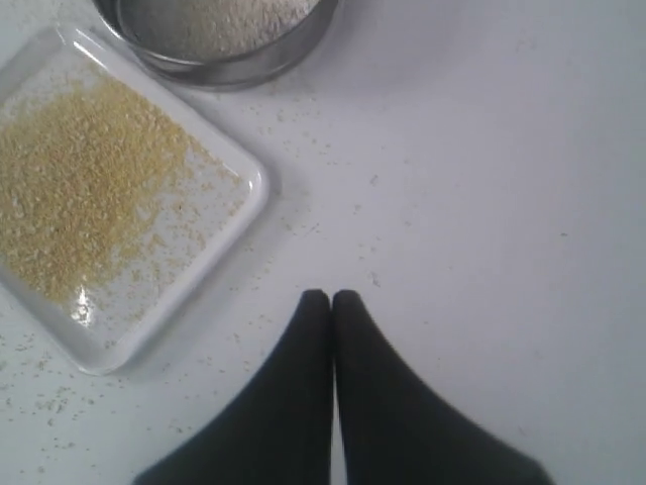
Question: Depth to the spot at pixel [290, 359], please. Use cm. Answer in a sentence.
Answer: The spot at pixel [290, 359] has a depth from the camera of 9cm.

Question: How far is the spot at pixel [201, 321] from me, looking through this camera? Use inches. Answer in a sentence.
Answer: The spot at pixel [201, 321] is at a depth of 14in.

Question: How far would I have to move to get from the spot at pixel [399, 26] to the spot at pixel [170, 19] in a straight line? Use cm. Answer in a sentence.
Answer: Taking depth into account, the spot at pixel [399, 26] and the spot at pixel [170, 19] are 21cm apart.

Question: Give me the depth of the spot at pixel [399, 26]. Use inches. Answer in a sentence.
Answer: The camera is separated from the spot at pixel [399, 26] by 18in.

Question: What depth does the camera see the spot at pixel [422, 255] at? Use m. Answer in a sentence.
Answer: The camera sees the spot at pixel [422, 255] at a depth of 0.37m.

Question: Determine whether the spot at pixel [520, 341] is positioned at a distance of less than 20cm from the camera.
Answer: no

